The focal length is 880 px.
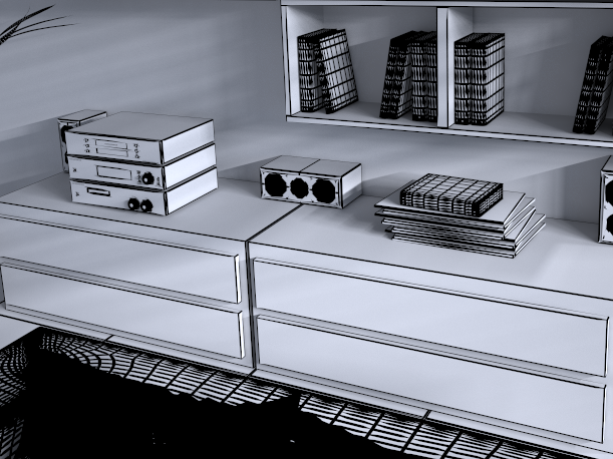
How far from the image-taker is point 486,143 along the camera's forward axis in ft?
9.64

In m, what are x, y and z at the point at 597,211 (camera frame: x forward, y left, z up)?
(2.84, -0.93, 0.06)

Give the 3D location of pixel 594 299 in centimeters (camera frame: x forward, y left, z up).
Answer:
(237, -75, -18)

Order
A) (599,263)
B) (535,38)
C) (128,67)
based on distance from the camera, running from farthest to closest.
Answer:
1. (128,67)
2. (535,38)
3. (599,263)

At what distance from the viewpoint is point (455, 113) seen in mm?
2711

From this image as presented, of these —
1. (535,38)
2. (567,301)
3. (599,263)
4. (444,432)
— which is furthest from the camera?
(535,38)

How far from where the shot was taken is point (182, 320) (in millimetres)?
3050

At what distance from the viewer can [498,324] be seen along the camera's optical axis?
2.50 metres

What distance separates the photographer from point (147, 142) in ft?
9.85

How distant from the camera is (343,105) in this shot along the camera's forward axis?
298cm

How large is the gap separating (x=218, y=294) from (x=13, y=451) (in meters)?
1.19

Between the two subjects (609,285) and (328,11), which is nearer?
(609,285)

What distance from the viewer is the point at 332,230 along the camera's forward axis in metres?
2.90

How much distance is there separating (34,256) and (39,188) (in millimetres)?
306

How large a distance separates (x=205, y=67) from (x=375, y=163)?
774mm

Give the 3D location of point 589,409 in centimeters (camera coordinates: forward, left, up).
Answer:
(246, -76, -48)

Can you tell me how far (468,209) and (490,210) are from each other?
0.32 ft

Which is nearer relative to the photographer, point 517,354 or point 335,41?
point 517,354

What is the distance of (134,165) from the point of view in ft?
10.1

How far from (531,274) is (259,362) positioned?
0.94 m

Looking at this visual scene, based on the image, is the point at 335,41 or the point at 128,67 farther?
the point at 128,67

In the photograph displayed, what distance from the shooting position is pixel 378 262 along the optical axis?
264 cm

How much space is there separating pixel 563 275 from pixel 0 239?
206 centimetres
